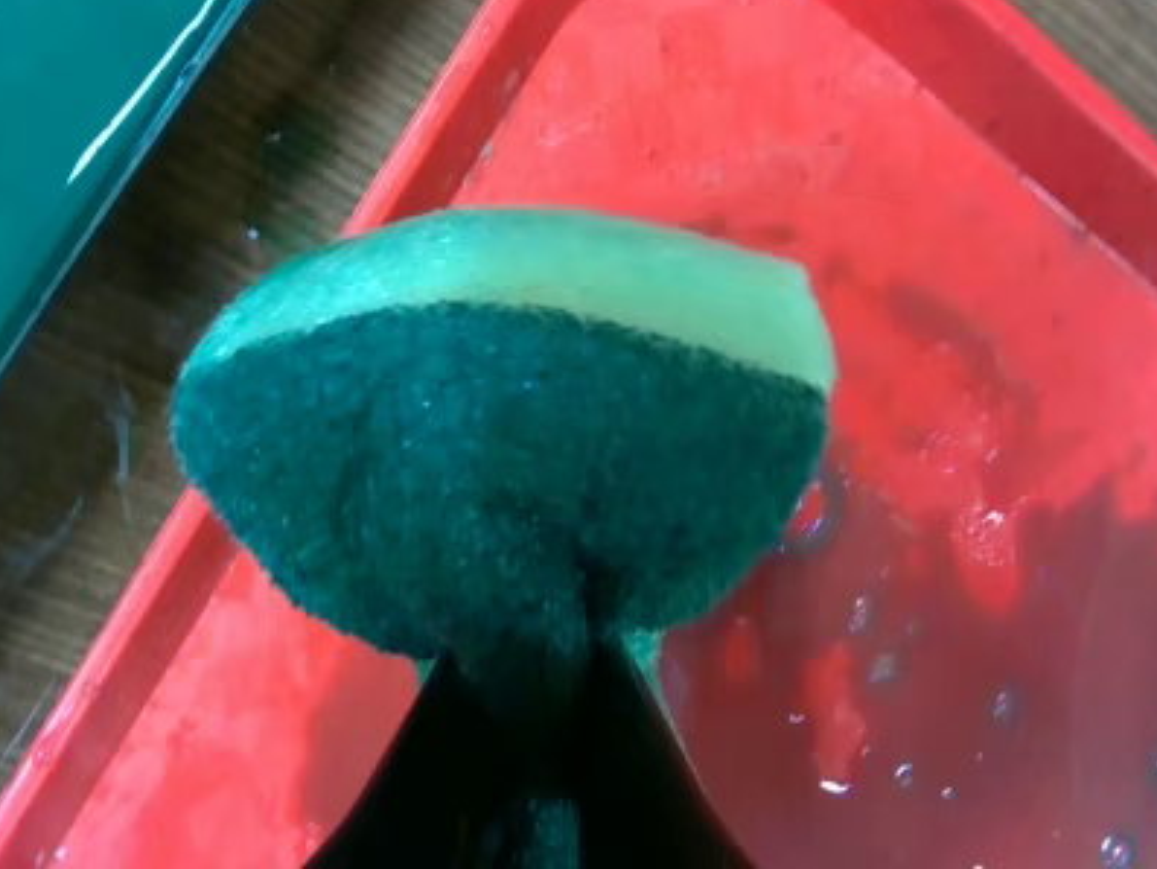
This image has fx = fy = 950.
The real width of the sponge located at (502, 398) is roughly 4 cm.
